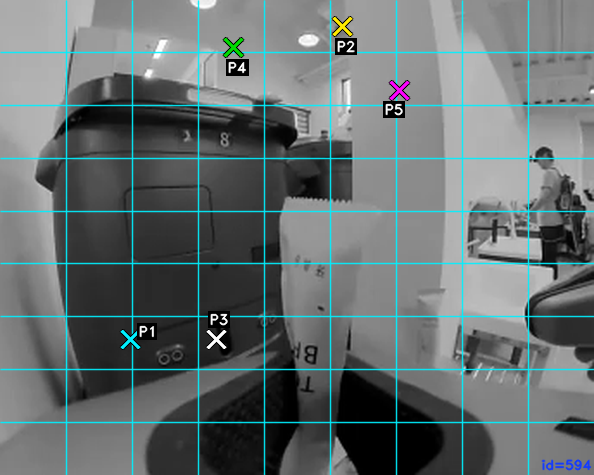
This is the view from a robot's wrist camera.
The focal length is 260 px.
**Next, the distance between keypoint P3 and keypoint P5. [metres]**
~0.66 m

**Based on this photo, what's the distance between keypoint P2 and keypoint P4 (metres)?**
~2.47 m

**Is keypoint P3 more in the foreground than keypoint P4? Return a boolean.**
true

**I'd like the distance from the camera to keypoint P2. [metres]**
~4.71 m

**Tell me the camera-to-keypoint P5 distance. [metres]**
~0.50 m

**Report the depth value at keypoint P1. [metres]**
~0.40 m

